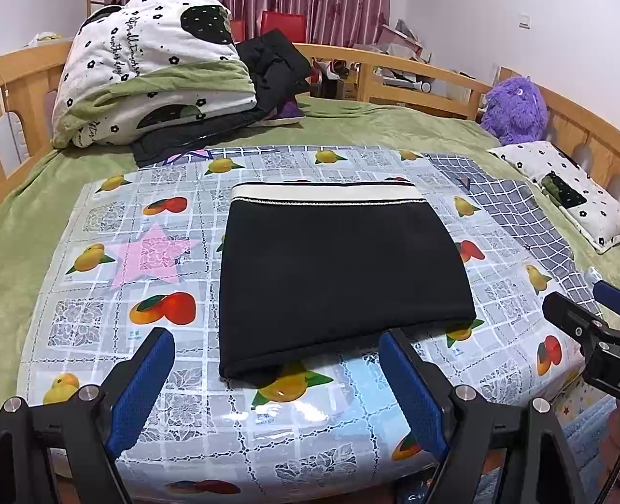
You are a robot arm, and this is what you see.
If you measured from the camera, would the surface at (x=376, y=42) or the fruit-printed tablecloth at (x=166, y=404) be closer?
the fruit-printed tablecloth at (x=166, y=404)

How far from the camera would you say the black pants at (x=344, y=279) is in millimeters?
348 mm

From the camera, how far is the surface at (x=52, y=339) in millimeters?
253 mm

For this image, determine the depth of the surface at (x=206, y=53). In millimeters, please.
606 mm

